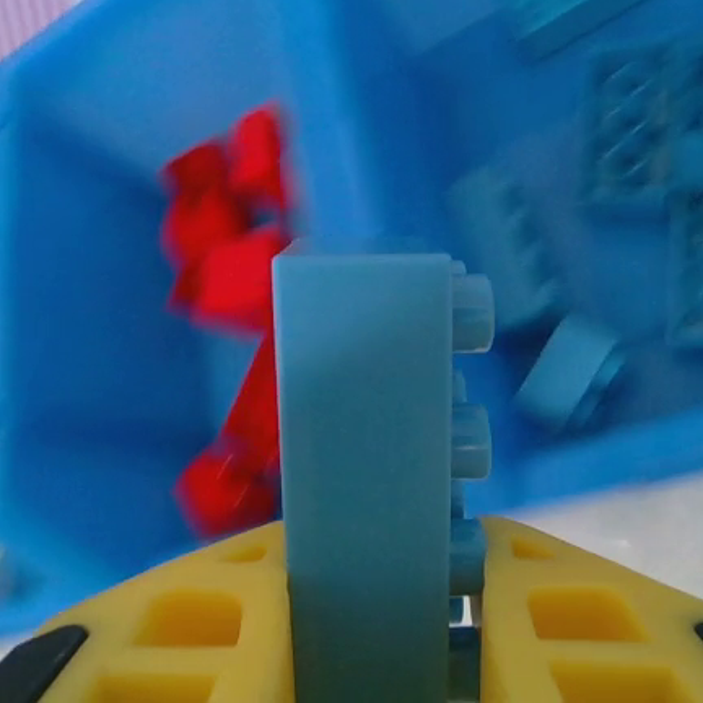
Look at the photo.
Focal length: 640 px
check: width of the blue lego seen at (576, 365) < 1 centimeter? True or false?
False
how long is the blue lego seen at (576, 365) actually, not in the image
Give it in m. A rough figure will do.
0.04 meters
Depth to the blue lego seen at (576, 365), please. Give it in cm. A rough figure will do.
21 centimeters
